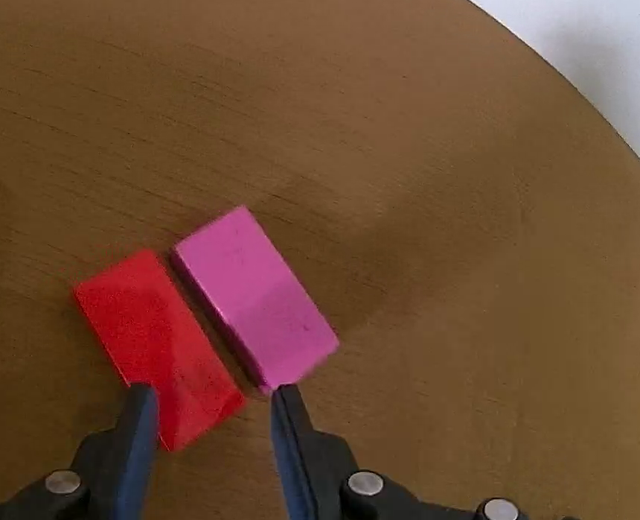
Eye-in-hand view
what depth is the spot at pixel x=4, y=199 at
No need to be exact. approx. 0.12 metres
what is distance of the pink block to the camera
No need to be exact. approx. 0.13 metres
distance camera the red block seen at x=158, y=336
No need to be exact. approx. 0.12 metres
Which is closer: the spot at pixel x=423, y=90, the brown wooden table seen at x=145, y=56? the brown wooden table seen at x=145, y=56
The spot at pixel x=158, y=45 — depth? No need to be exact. approx. 0.16 metres
